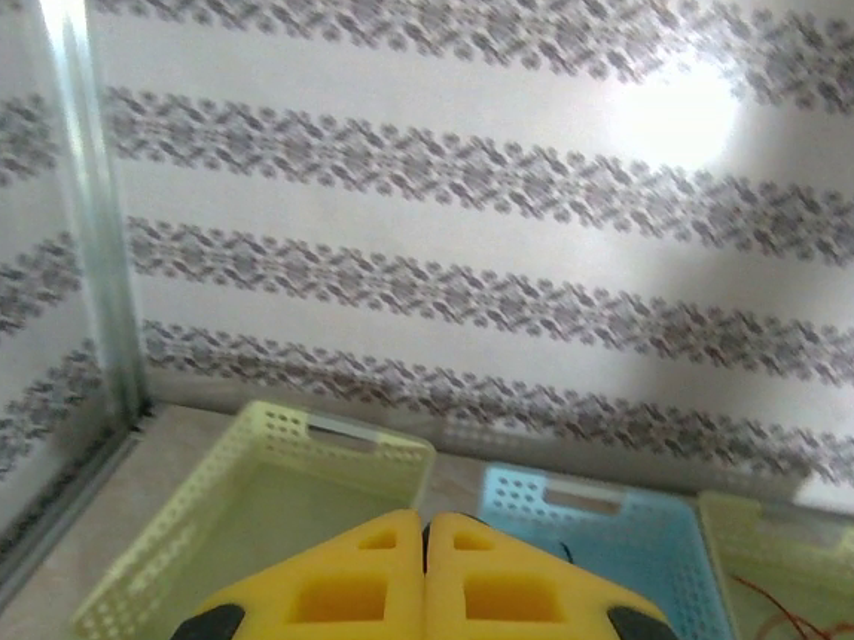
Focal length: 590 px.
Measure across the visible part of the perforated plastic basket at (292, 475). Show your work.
True span ≈ 30.2 cm
Edge pixels: (75, 616), (374, 429)
Apparent span = sqrt((374 - 75)^2 + (616 - 429)^2) = 353 px
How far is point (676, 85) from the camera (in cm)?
50.7
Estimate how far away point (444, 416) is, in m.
0.724
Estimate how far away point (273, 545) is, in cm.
57.8
